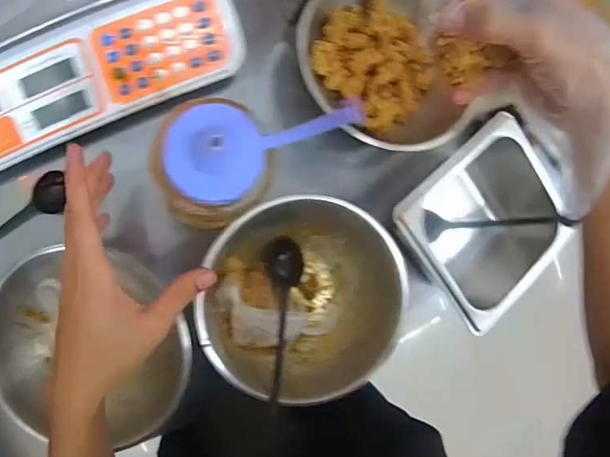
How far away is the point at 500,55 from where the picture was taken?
0.280 metres

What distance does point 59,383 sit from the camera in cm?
29.6

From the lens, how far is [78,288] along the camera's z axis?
11.44 inches

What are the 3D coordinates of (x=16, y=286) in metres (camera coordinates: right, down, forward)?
(-0.271, 0.059, 0.411)

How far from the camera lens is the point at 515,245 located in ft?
1.850

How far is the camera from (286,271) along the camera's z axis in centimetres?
49.8

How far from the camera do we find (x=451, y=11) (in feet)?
0.823

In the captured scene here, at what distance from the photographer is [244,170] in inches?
11.46

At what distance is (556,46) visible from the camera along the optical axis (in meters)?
0.227

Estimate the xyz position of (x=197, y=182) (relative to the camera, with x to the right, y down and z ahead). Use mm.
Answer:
(-62, -26, 283)

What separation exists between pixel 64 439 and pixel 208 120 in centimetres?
24.0

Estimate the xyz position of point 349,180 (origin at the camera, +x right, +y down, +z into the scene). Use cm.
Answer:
(5.3, -5.6, 58.3)

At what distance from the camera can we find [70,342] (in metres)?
0.294
